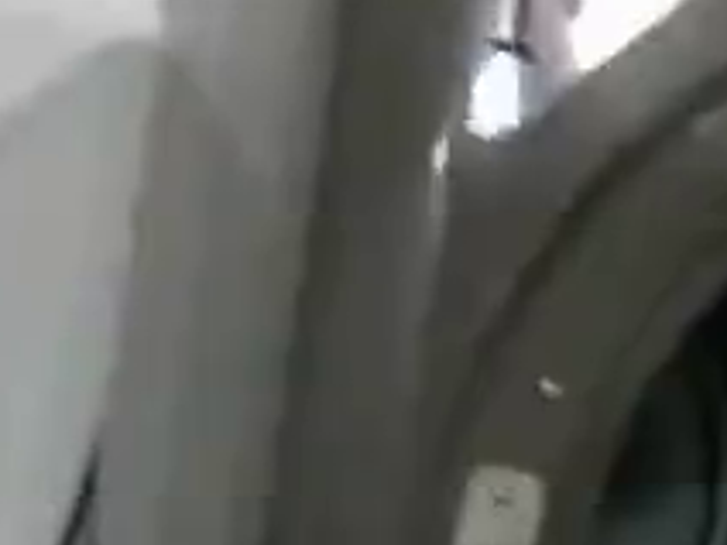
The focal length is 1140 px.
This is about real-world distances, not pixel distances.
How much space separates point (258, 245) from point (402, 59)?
4.70 inches

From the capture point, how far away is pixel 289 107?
0.504m

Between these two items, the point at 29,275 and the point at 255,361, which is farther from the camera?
the point at 29,275

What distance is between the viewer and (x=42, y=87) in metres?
1.196

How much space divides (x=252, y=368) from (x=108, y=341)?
2.316ft

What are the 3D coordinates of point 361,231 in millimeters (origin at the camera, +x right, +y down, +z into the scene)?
(1, -16, 457)

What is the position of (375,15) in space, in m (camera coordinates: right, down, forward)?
(0.007, -0.103, 0.470)

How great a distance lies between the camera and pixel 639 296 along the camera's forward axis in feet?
1.557

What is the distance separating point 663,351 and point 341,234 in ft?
0.485

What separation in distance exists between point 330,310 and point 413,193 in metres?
0.056

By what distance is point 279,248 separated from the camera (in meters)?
0.488

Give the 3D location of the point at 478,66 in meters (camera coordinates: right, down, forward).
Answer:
(0.047, -0.082, 0.460)

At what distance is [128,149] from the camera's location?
47.83 inches

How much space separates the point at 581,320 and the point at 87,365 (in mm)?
799

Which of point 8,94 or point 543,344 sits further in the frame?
point 8,94

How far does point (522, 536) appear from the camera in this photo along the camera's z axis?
0.448 metres

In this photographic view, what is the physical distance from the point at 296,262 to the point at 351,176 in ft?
0.135

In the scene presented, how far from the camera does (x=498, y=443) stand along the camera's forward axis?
1.474 feet

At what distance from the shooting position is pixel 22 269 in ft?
3.832

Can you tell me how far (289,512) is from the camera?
0.453 meters
